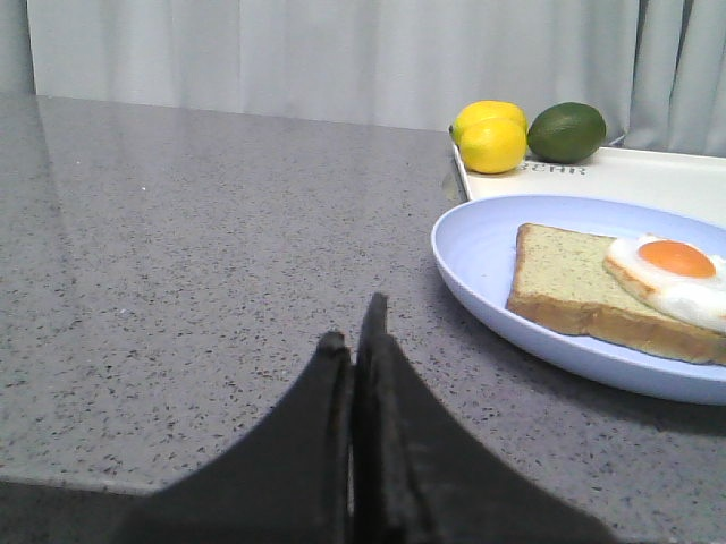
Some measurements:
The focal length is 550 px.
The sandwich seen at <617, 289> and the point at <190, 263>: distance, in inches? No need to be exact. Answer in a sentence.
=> The actual distance between the sandwich seen at <617, 289> and the point at <190, 263> is close to 10 inches.
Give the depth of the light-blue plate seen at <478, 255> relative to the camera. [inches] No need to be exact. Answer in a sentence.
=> Along the camera's viewing axis, the light-blue plate seen at <478, 255> is 14 inches out.
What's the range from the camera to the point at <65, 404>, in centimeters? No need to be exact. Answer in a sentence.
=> The z-distance from the camera to the point at <65, 404> is 23 centimeters.
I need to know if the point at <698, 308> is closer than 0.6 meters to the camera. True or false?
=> true
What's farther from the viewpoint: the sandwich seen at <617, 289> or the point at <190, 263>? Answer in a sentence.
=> Measured from the camera, the farther of the sandwich seen at <617, 289> and the point at <190, 263> is the point at <190, 263>.
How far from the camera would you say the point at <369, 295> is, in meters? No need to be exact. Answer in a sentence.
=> The z-distance from the camera to the point at <369, 295> is 0.32 meters.
